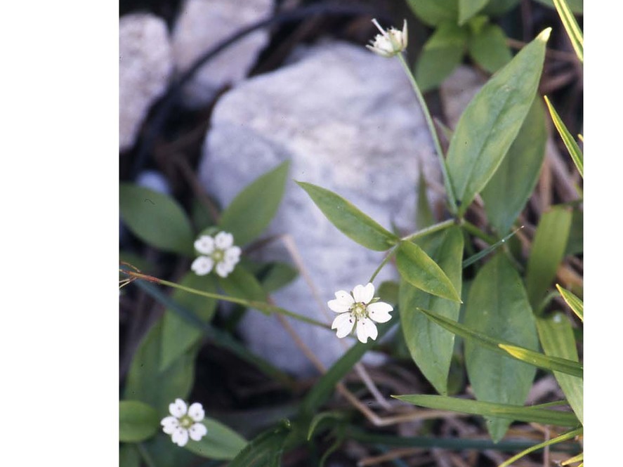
Question: Given the slender green stem near x=434, y=135 and the small rock near x=331, y=152, return the one farther from the camera.
Answer: The small rock.

Question: Give the depth of the white flower near x=359, y=312 relative to the camera. Measure in mm.
Answer: I'd estimate 216mm.

Question: Let me know the length of the slender green stem near x=434, y=135. Measure in mm.
Answer: Looks like 34mm.

Question: how wide the slender green stem near x=434, y=135 is, in mm?
Answer: Close to 1mm.

Question: How broad is the small rock near x=331, y=152, in mm?
Answer: About 61mm.

